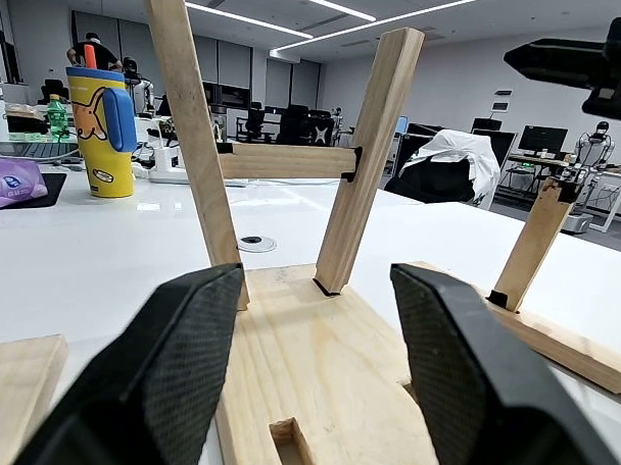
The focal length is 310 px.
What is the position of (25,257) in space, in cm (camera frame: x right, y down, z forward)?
(-30.9, 2.7, 33.7)

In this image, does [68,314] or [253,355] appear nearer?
[253,355]

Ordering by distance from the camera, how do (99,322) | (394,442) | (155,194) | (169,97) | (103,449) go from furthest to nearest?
1. (155,194)
2. (99,322)
3. (169,97)
4. (394,442)
5. (103,449)

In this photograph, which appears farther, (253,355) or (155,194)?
(155,194)

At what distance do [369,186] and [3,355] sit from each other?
0.268m

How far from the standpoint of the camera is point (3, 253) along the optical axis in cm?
33.9

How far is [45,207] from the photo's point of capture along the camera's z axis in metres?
0.493

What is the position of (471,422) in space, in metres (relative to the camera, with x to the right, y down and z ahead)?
(0.029, 0.035, 0.054)

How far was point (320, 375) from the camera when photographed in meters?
0.182

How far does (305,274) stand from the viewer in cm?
30.6

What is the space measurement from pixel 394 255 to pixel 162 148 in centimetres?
59.5

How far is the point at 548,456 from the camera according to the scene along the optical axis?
0.044 meters

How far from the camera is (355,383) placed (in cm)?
17.8

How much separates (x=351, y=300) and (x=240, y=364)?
0.118 m

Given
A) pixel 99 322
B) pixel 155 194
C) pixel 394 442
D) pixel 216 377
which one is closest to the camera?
pixel 216 377

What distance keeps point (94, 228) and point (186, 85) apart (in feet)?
1.123

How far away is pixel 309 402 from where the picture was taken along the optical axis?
0.163 meters

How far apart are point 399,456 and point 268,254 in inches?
11.48

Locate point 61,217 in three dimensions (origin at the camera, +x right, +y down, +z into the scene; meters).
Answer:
(-0.365, -0.021, 0.461)

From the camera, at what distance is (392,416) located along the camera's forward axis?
0.160 m

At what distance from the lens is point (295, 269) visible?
314mm

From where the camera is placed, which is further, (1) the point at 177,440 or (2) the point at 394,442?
(2) the point at 394,442

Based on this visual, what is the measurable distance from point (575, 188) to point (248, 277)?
28.2cm
